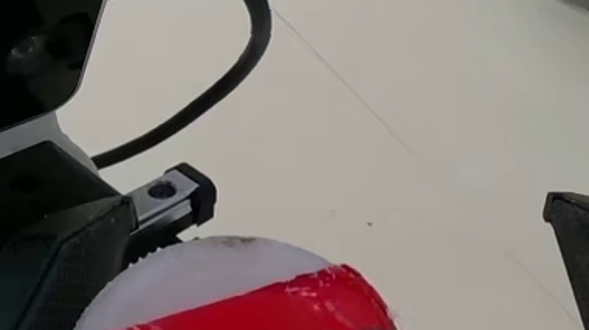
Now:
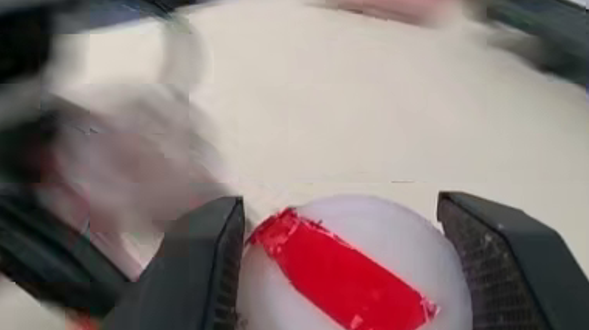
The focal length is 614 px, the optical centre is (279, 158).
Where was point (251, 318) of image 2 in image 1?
moved
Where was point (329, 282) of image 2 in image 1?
moved
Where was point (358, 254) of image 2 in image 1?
moved
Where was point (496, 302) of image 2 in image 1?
on the gripper
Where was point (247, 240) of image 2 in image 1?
on the gripper
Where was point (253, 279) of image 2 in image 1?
moved
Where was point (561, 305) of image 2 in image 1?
on the gripper
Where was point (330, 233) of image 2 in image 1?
moved
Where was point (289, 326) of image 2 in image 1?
moved
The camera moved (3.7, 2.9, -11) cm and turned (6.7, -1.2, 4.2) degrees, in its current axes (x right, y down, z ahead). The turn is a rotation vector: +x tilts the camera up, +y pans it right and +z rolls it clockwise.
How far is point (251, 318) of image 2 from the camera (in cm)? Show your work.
Match in image 1: it moved, so can't triangulate
Depth ≈ 8.5 cm
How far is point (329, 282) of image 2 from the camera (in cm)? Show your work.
Match in image 1: it moved, so can't triangulate
Depth ≈ 8.4 cm
